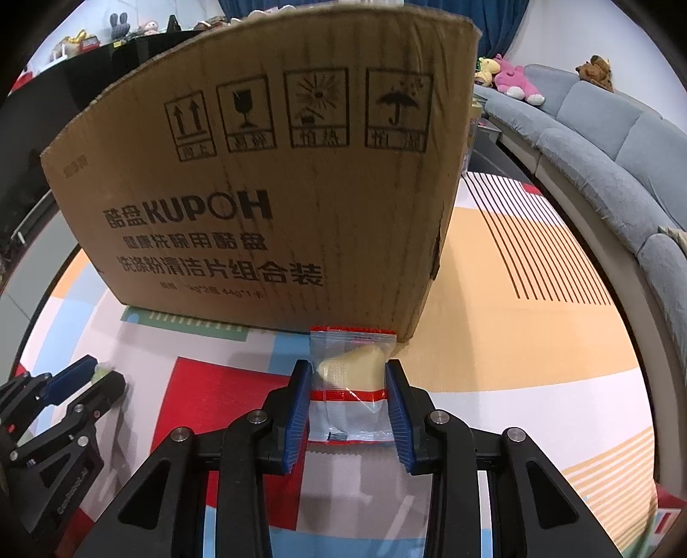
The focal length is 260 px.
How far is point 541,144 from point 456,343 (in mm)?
1187

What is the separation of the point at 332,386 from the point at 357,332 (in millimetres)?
33

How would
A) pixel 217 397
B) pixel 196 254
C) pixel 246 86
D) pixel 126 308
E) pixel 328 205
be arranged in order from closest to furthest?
pixel 246 86
pixel 328 205
pixel 196 254
pixel 217 397
pixel 126 308

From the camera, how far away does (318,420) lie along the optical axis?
0.109 metres

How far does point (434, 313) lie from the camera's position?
0.168 meters

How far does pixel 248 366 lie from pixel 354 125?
138 mm

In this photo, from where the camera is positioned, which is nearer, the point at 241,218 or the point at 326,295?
the point at 241,218

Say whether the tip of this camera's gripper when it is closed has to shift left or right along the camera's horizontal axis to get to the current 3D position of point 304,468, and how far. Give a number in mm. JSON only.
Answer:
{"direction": "left", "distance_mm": 23}

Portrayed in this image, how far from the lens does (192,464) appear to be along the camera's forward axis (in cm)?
5.3

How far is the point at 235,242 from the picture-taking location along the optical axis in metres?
0.101

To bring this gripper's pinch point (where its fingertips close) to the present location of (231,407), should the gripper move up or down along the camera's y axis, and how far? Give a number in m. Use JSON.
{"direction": "down", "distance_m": 0.027}

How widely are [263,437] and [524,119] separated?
4.894 ft

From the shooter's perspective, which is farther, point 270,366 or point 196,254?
point 270,366

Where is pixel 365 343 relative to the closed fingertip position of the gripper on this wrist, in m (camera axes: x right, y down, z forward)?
(0.008, -0.013, 0.000)

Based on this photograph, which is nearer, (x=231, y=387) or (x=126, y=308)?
(x=231, y=387)

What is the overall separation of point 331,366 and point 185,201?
0.095 m

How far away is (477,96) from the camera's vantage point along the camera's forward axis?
1211 mm

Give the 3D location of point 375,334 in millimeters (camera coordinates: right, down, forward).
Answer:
(15, 20, 134)

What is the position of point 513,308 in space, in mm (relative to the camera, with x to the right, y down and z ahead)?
(122, 10, 168)

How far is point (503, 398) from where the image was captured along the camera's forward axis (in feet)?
0.421

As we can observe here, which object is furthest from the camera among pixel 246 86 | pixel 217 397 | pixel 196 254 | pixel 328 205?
pixel 217 397

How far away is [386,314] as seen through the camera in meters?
0.128

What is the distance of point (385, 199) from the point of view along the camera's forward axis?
79 millimetres

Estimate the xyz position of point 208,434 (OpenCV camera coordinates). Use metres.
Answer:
(-0.044, 0.044, 0.067)

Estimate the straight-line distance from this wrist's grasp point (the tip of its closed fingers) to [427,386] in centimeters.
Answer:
4.6

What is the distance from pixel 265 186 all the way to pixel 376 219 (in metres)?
0.039

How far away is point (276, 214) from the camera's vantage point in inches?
3.47
